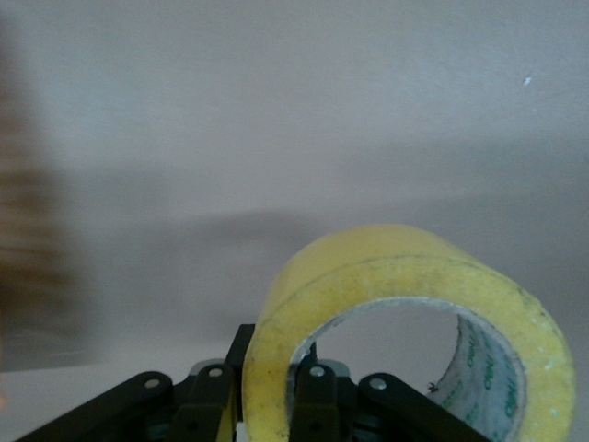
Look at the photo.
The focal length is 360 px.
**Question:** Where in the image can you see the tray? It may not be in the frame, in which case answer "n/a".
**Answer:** n/a

**Question:** Tell me the distance from the viewpoint to the spot at pixel 46,240. Give it in mm. Leave out the unit.
**Answer:** 288

**Question:** Estimate how far from the lens the spot at pixel 455,29 is. Give it in mm. Leave out the unit.
**Answer:** 263

